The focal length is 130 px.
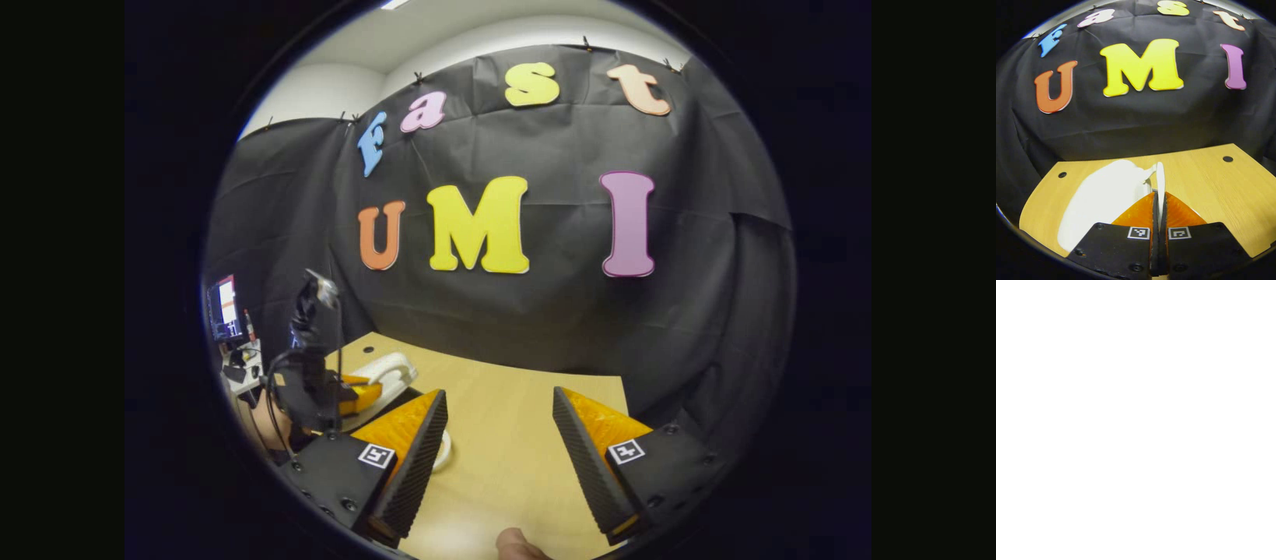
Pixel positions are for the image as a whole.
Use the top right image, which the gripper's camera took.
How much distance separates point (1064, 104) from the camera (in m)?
0.514

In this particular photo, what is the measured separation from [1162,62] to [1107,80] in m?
0.242

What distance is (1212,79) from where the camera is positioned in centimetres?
39.8

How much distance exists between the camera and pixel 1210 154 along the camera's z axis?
51.2 centimetres

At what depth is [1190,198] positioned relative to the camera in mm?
319

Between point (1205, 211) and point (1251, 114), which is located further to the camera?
point (1251, 114)

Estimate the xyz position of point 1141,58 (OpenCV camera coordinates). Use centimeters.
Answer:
(-0.1, -37.8, 40.7)

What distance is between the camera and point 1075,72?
0.453 metres

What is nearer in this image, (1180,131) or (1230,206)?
(1230,206)

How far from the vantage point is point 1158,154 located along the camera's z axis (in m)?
0.595

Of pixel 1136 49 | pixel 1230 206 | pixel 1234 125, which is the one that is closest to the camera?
pixel 1230 206

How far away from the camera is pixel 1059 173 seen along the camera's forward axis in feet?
1.824

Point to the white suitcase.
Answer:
(1100,201)

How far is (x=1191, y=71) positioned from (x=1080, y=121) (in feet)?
1.810

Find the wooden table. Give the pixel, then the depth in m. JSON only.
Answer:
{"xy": [1225, 194], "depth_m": 0.282}

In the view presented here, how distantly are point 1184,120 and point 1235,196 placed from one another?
0.404 meters

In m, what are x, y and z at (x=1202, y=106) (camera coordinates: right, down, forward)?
(0.282, -0.170, 0.459)

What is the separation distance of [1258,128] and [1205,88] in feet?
1.442

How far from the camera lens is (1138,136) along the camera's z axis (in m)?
0.555
